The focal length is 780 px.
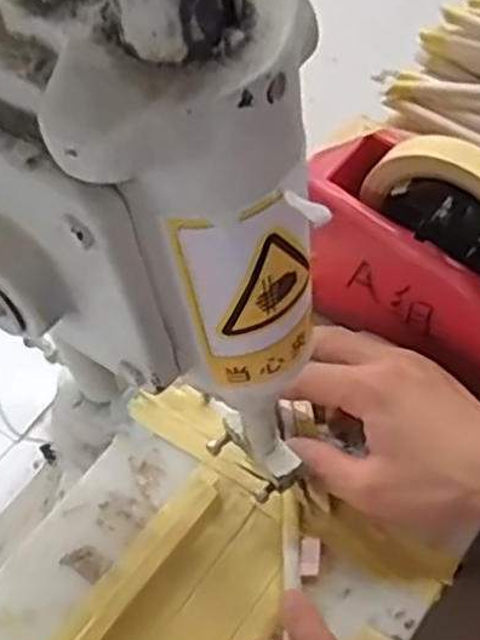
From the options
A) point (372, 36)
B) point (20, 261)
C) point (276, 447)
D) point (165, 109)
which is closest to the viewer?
point (165, 109)

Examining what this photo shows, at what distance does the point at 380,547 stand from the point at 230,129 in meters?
0.26

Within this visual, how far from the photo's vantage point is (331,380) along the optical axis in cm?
38.8

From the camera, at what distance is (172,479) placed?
0.43 metres

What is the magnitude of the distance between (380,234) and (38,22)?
228 mm

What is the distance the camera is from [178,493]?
426mm

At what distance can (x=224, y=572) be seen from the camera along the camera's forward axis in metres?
0.39

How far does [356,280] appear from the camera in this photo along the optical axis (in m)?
0.44

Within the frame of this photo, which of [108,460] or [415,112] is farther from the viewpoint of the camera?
[415,112]

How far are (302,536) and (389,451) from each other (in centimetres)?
7.5

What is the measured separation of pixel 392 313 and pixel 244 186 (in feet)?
0.76

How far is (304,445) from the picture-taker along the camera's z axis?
399 mm

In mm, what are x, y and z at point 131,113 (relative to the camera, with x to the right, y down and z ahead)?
(-25, -47, 194)

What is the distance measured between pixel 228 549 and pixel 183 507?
3.5 centimetres

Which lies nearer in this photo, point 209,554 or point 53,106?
point 53,106

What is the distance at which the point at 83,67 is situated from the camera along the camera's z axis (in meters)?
0.20

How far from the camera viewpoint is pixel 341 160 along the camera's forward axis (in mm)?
433

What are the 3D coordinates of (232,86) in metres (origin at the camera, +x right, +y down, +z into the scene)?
(-0.002, -0.054, 0.194)

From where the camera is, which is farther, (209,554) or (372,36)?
(372,36)

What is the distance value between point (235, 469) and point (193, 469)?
24 millimetres

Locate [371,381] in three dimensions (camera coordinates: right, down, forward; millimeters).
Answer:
(64, 30, 374)

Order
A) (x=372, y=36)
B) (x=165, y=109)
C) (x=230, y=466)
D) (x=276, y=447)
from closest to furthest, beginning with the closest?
(x=165, y=109)
(x=276, y=447)
(x=230, y=466)
(x=372, y=36)

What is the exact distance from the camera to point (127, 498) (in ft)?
1.40
